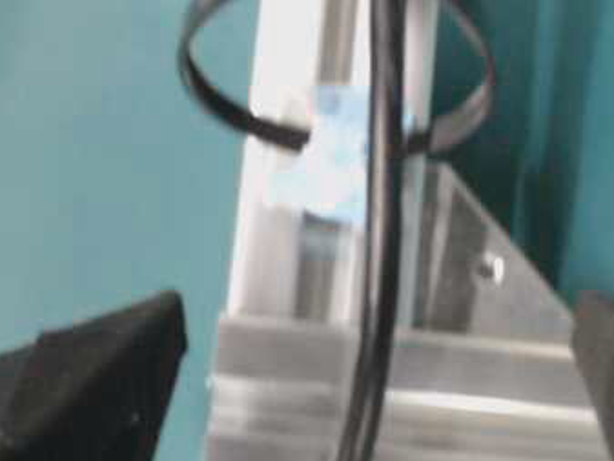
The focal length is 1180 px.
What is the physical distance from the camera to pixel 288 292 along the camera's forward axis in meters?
0.191

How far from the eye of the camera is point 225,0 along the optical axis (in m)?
0.142

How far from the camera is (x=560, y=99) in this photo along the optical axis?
229 millimetres

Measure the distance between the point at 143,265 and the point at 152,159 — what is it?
0.020 metres

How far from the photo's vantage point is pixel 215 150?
0.736ft

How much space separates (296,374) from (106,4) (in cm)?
8.8

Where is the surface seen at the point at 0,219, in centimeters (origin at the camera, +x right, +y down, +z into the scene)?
(-5.7, -0.2, 22.0)

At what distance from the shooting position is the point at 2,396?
113mm

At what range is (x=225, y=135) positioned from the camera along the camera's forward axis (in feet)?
0.738

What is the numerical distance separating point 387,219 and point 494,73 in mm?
24

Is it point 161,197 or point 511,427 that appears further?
point 161,197

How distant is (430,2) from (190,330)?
0.072 metres

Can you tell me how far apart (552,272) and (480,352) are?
0.122 ft

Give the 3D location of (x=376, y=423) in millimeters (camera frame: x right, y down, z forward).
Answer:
(10, 28, 169)

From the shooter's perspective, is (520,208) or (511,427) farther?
(520,208)

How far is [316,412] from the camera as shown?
18.8cm

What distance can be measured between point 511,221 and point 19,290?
0.302 feet

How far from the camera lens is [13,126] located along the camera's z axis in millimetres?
225

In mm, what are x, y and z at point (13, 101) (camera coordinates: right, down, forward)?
(-55, -24, 226)

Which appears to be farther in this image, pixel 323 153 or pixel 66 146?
pixel 66 146

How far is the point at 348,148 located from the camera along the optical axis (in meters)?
0.187
